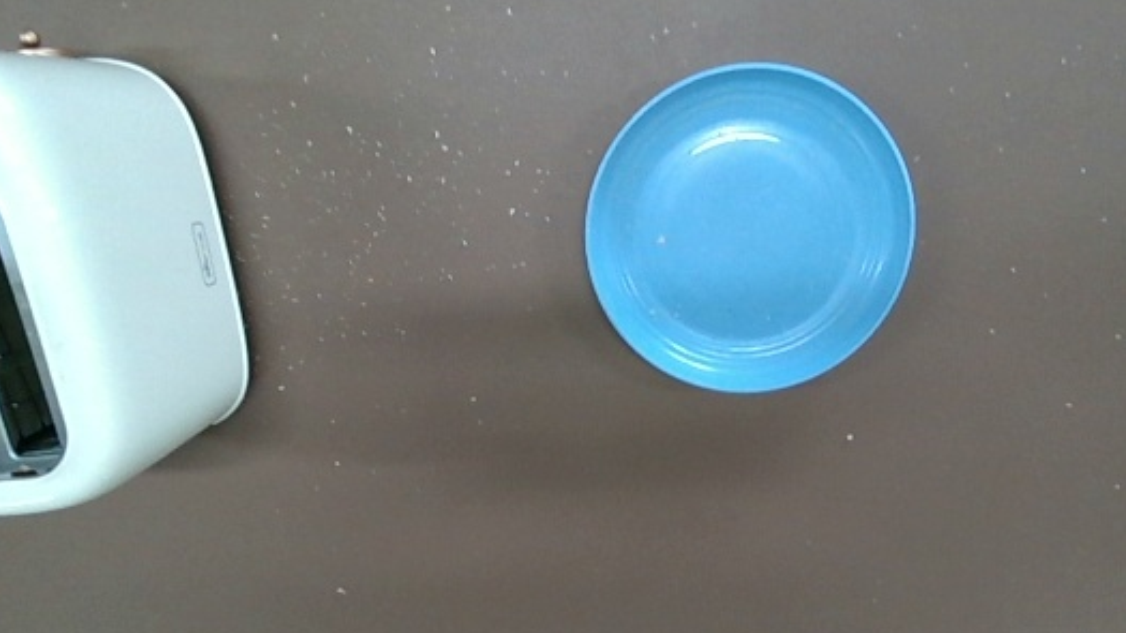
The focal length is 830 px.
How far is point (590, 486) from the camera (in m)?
0.58
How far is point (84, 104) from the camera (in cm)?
40.8
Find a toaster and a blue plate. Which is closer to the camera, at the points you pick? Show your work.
Toaster: at (116, 267), depth ≈ 40.8 cm
Blue plate: at (749, 228), depth ≈ 51.5 cm
Comparison: 40.8 < 51.5
Closer: toaster
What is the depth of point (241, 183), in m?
0.52
